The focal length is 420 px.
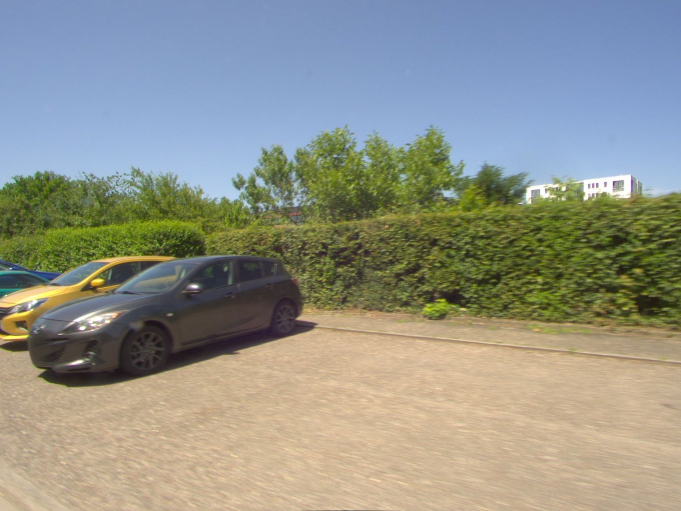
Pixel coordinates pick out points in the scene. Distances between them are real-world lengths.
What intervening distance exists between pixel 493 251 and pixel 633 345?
8.82 ft

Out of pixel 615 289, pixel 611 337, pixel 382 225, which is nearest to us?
pixel 611 337

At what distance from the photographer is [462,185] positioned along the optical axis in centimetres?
956

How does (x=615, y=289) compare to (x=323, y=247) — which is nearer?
(x=615, y=289)

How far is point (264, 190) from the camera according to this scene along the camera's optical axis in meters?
12.8

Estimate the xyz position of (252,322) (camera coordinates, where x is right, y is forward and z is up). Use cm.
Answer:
(-144, 684, -106)

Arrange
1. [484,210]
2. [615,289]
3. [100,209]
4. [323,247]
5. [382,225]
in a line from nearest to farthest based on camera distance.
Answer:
[615,289]
[484,210]
[382,225]
[323,247]
[100,209]

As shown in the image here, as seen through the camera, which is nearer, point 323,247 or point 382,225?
point 382,225

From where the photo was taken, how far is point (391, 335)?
724 centimetres

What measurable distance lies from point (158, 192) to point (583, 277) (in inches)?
768

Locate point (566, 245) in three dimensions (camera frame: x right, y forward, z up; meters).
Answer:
(3.90, 7.17, 0.16)

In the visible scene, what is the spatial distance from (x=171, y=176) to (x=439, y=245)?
1720 centimetres

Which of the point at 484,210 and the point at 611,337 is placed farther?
the point at 484,210

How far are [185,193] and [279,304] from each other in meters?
15.2

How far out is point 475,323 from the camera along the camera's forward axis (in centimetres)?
799

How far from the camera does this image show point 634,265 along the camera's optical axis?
22.5ft

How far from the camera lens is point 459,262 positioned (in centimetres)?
832

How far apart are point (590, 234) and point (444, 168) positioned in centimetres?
427

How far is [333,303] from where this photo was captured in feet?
32.8

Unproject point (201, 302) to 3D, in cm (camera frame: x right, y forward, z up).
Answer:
(-202, 609, -65)

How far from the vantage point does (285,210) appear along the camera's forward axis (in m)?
12.6

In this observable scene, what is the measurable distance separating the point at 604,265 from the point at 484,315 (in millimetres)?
2172

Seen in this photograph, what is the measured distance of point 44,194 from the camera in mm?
36014
